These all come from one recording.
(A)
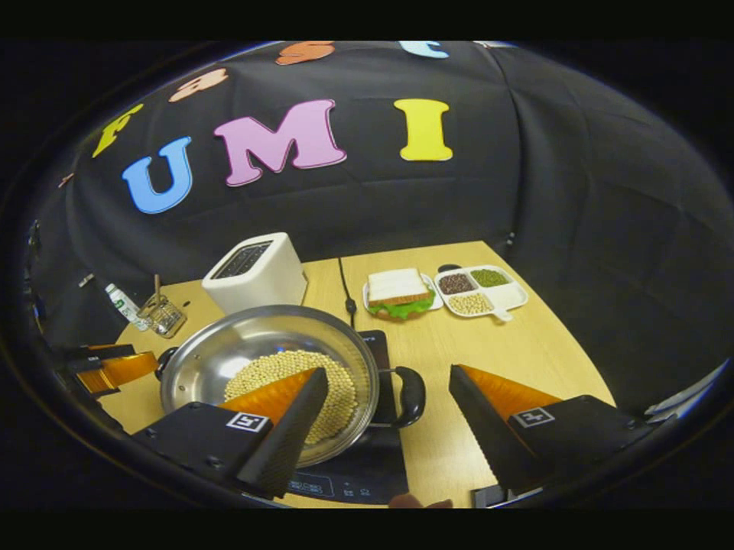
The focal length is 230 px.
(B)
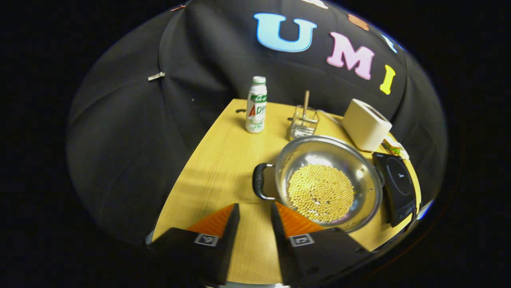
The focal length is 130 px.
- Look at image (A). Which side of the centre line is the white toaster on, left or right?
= left
